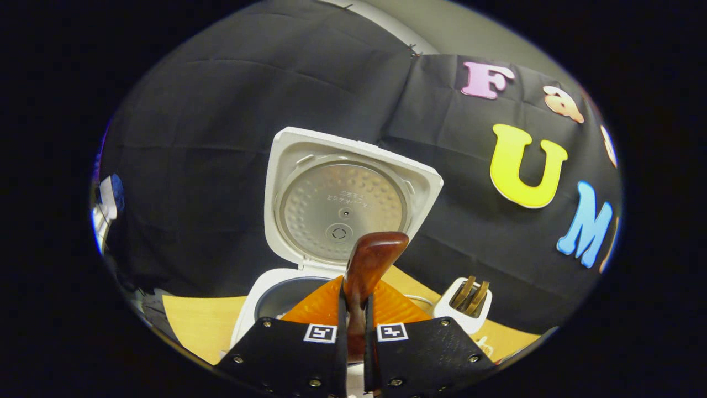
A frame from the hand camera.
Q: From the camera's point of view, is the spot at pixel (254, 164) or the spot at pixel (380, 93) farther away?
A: spot at pixel (380, 93)
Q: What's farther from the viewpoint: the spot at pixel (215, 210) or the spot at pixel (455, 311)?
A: spot at pixel (215, 210)
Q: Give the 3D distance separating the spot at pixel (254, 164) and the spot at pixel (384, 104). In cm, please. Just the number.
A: 74.9
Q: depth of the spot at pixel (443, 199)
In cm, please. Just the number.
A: 65.3
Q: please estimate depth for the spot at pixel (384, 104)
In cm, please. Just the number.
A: 83.1
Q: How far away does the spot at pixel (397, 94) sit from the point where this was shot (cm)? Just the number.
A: 85.0
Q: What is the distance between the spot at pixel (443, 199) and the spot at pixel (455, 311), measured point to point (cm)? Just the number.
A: 51.6
